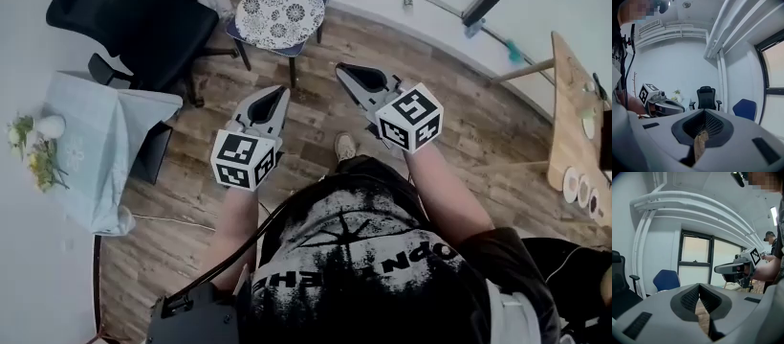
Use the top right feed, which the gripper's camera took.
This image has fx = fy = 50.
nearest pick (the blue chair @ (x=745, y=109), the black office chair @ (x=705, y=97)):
The blue chair
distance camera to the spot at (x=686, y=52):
1.52 meters
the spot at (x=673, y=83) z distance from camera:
1.48 meters
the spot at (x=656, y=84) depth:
1.44 meters
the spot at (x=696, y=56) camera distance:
1.55 meters
